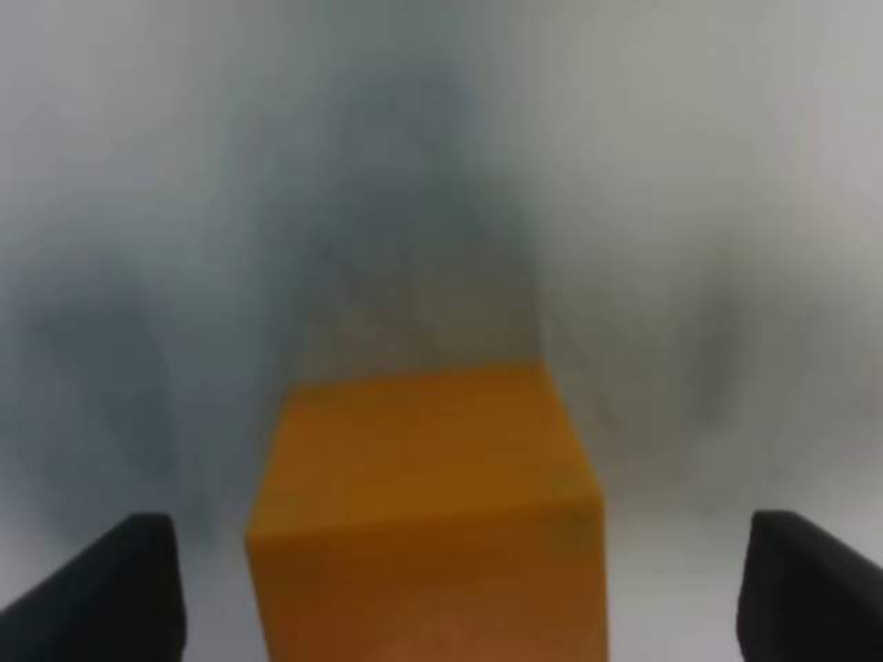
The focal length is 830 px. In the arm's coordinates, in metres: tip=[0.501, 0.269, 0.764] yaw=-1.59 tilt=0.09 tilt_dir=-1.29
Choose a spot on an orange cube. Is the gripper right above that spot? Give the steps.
Orange cube: pixel (429, 483)
Going straight down, the gripper lands at: (472, 540)
Error right in the image ≈ -0.007 m
Error up in the image ≈ 0.015 m
Image right, in the arm's axes = (cos(yaw), sin(yaw)) = (cos(-1.59), sin(-1.59)) = (-0.019, -1.000)
Image up, in the arm's axes = (-sin(yaw), cos(yaw)) = (1.000, -0.019)
Move = error right * image right + error up * image up = -0.007 * (-0.019, -1.000) + 0.015 * (1.000, -0.019) = (0.015, 0.007) m
Goal = tip + move = (0.501, 0.269) + (0.015, 0.007) = (0.516, 0.276) m
Length of the move = sqrt(0.015^2 + 0.007^2) = 0.017 m
Lined up (within 0.02 m)? 0.017 < 0.02, so yes
